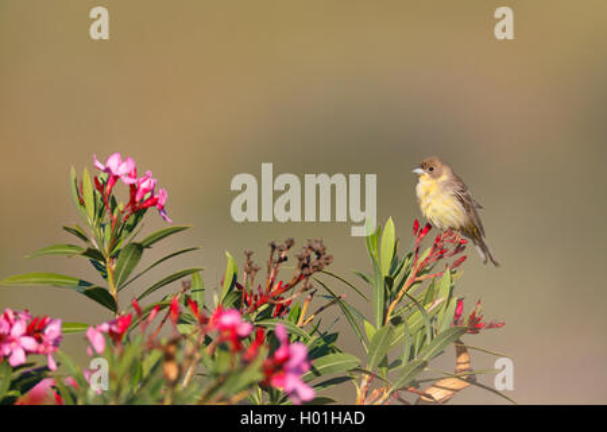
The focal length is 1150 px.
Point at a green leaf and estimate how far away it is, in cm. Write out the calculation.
Pixel: (158, 263)
Edge pixels: (119, 288), (198, 247)
Span in pixels = sqrt((198 - 119)^2 + (288 - 247)^2) = 89 px
Physical span ≈ 11.2 cm
Depth = focal length * physical span / span in pixels = 1150 * 11.2 / 89 = 144.7 cm
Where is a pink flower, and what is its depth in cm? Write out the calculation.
Pixel: (289, 369)
Edge pixels: (279, 324), (298, 404)
Span in pixels = sqrt((298 - 279)^2 + (404 - 324)^2) = 82 px
Physical span ≈ 8.4 cm
Depth = focal length * physical span / span in pixels = 1150 * 8.4 / 82 = 117.8 cm
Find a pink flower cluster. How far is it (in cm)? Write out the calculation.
Pixel: (134, 182)
Edge pixels: (93, 158), (171, 220)
Span in pixels = sqrt((171 - 93)^2 + (220 - 158)^2) = 100 px
Physical span ≈ 12.5 cm
Depth = focal length * physical span / span in pixels = 1150 * 12.5 / 100 = 143.8 cm
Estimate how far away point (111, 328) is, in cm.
125.5
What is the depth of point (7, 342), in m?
1.28
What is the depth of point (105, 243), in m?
1.43
